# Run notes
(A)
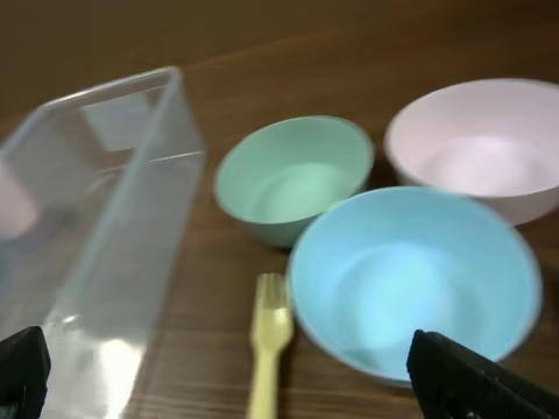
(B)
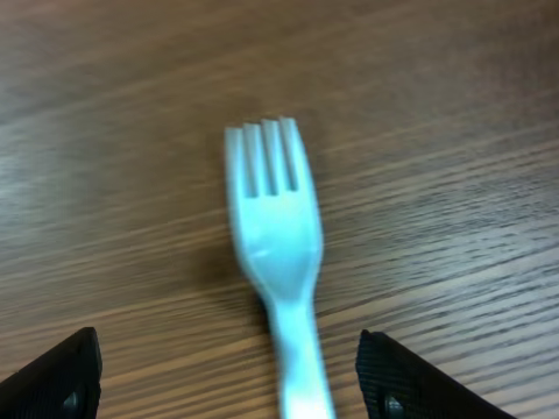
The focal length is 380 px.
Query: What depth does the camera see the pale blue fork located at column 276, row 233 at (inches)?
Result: 4.6 inches
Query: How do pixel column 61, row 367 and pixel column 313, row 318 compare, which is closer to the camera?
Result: Pixel column 61, row 367
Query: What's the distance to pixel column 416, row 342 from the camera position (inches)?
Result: 5.6 inches
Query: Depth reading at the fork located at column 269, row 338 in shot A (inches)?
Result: 9.5 inches
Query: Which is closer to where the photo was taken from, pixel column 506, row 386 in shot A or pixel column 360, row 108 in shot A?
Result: Pixel column 506, row 386 in shot A
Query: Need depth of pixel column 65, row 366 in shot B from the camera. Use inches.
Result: 2.8 inches
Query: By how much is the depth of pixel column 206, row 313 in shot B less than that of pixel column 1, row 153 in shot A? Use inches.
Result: 8.0 inches
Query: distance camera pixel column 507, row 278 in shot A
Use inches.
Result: 8.2 inches
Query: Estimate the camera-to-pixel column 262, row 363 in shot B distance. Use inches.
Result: 5.5 inches
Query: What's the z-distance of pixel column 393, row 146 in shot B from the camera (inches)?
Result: 4.9 inches
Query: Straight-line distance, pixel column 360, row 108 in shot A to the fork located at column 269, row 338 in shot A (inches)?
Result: 10.2 inches
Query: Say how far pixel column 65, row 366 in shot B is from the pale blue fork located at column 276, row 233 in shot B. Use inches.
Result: 2.6 inches
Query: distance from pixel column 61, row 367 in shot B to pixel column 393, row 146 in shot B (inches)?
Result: 4.2 inches
